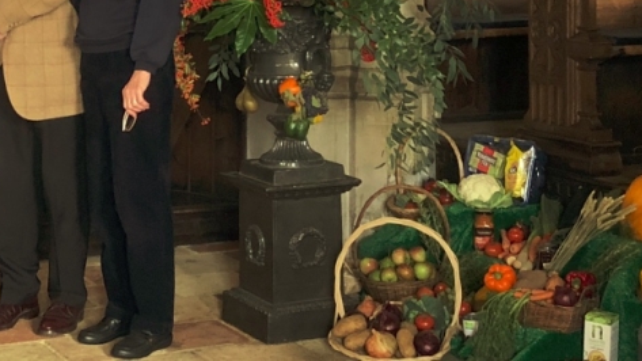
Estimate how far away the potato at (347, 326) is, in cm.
481.6
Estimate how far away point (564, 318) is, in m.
4.527
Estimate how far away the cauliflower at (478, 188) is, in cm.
534.0
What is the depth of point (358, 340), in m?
4.723
